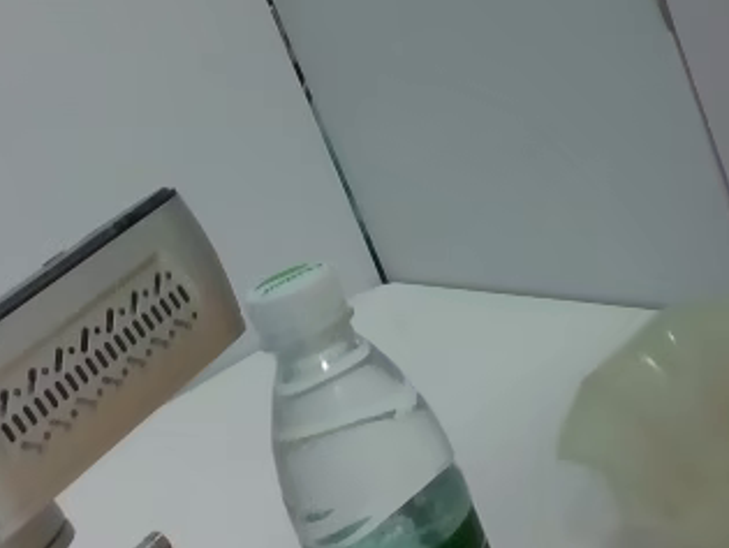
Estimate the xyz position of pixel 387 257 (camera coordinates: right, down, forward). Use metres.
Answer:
(0.018, -0.012, 1.071)

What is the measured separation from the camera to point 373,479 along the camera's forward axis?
0.465m

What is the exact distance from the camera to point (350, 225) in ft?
3.526

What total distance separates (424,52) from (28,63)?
272 mm

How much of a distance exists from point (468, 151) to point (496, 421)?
8.44 inches

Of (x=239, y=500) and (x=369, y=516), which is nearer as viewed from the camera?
(x=369, y=516)

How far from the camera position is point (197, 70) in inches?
39.59

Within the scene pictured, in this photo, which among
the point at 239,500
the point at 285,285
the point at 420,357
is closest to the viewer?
the point at 285,285

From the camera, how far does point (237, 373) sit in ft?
3.323

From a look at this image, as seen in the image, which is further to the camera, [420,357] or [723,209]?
[420,357]

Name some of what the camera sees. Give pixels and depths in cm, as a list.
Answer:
- bottle (389, 537): 46.6 cm

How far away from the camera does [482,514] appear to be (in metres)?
0.666

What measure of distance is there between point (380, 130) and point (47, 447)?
0.633 m

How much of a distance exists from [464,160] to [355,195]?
0.555 ft

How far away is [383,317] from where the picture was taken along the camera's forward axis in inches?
39.48

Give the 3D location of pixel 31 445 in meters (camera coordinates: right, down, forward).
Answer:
(-0.087, 0.044, 0.374)

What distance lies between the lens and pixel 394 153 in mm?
984

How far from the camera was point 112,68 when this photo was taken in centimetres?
97.6
